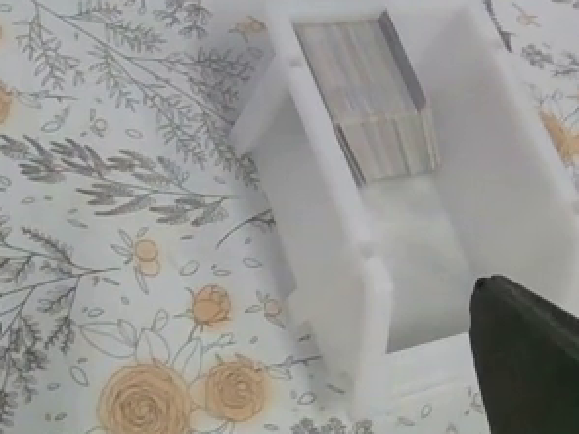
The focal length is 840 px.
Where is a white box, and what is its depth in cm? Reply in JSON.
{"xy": [362, 303], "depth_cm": 32.8}
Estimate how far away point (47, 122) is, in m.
0.398
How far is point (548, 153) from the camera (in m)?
0.383
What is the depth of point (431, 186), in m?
0.453
